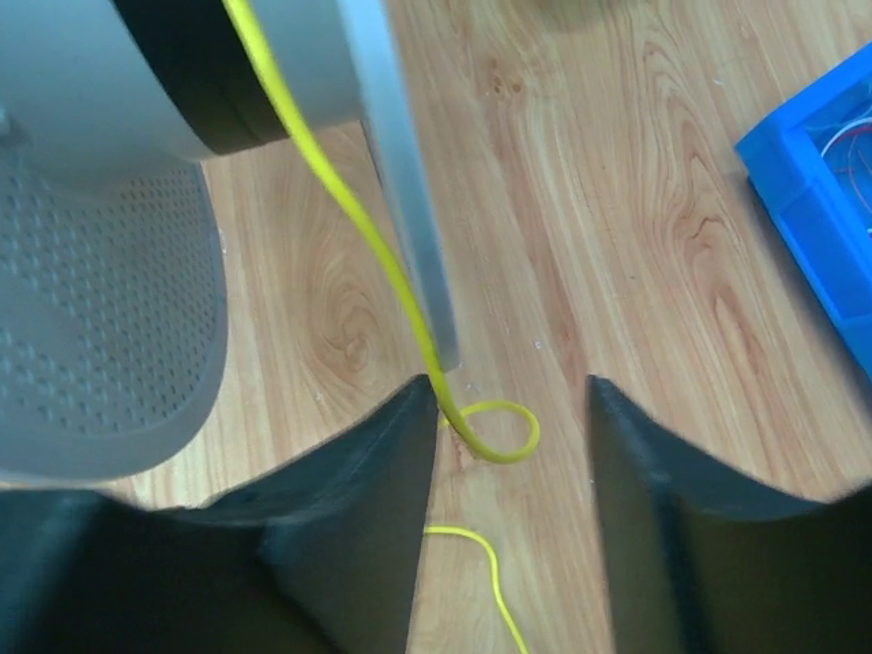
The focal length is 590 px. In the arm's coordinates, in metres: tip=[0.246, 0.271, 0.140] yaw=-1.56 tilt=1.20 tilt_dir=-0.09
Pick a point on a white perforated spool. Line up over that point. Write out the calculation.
White perforated spool: pixel (83, 286)
Going straight down, the gripper lands at: (431, 443)
Offset right in the picture: about -0.081 m
Offset up in the picture: about 0.009 m
Picture right, in the arm's axes = (cos(yaw), sin(yaw)) = (cos(-1.56), sin(-1.56)) = (0.011, -1.000)
Picture up, in the arm's axes = (-sin(yaw), cos(yaw)) = (1.000, 0.011)
Move = offset right * picture right + offset up * picture up = -0.081 * (0.011, -1.000) + 0.009 * (1.000, 0.011) = (0.008, 0.081) m
New position = tip + move = (0.246, 0.271) + (0.008, 0.081) = (0.254, 0.352) m
Length of the move = sqrt(0.008^2 + 0.081^2) = 0.081 m
Lined up already (within 0.02 m)? 0.081 >= 0.02, so no
